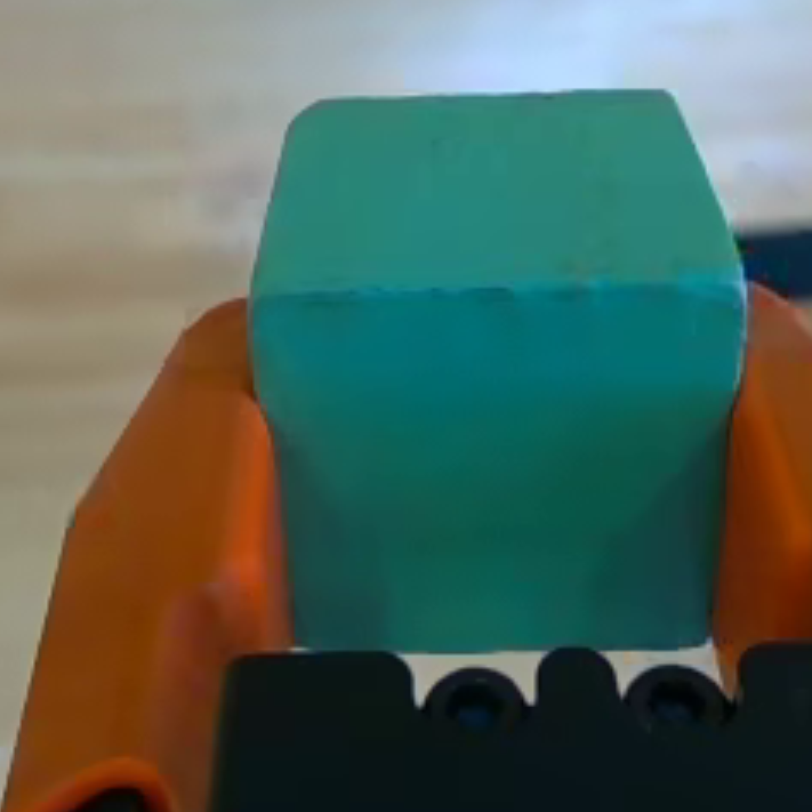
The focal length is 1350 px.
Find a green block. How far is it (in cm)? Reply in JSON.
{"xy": [498, 289], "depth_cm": 11.0}
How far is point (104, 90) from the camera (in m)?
0.27
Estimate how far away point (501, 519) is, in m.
0.12
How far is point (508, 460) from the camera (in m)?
0.12
